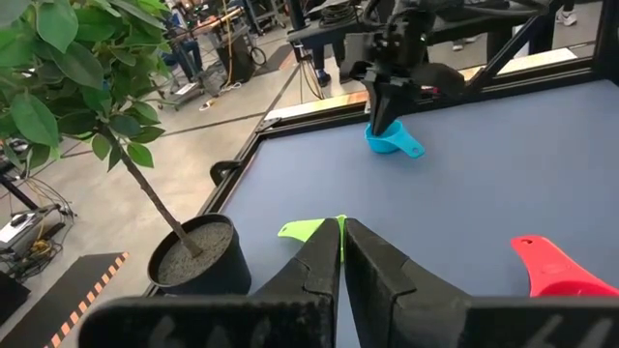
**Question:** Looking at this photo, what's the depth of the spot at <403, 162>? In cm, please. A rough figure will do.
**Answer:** 59 cm

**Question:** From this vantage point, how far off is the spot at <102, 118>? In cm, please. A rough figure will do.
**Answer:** 27 cm

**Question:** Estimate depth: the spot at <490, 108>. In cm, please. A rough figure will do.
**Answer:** 64 cm

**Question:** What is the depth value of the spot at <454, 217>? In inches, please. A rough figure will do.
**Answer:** 18 in

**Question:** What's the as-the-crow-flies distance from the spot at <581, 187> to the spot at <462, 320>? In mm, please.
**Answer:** 517 mm

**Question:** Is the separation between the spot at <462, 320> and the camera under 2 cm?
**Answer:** no

